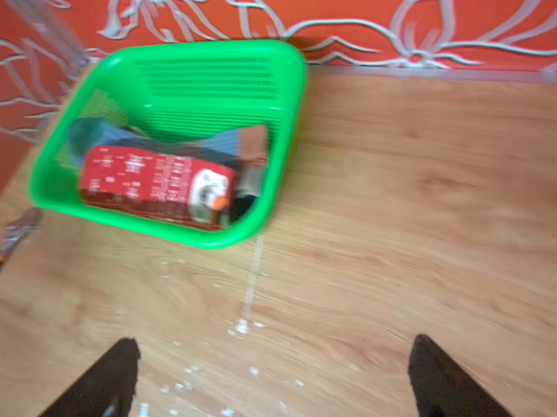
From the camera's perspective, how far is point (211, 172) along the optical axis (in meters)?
0.397

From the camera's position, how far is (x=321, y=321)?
0.352 meters

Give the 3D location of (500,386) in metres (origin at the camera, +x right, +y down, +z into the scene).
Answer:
(0.195, 0.145, 0.293)

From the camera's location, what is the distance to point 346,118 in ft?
1.448

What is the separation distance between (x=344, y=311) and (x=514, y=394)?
6.05 inches

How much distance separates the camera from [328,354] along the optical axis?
338mm

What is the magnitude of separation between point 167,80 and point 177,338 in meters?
0.378

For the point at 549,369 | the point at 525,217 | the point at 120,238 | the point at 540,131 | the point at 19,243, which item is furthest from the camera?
the point at 19,243

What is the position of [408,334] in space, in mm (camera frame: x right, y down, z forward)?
(129, 115, 325)

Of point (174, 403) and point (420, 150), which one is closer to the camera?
point (174, 403)

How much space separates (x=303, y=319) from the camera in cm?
35.8

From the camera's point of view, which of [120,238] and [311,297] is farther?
[120,238]

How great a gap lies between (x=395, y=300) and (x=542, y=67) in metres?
0.354

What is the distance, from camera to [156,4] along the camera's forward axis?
20.84 inches

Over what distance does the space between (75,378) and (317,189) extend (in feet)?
1.234

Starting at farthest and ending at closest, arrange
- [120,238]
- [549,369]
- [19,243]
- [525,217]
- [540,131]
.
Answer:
[19,243]
[120,238]
[540,131]
[525,217]
[549,369]

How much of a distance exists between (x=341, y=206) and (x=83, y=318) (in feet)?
1.226

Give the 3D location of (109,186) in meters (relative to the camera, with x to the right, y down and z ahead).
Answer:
(-0.238, -0.031, 0.436)

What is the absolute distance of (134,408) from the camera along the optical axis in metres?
0.374

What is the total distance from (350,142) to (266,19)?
24.4cm

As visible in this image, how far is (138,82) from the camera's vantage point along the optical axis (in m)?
0.546

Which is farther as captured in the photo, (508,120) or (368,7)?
(368,7)

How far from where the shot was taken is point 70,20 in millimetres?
631
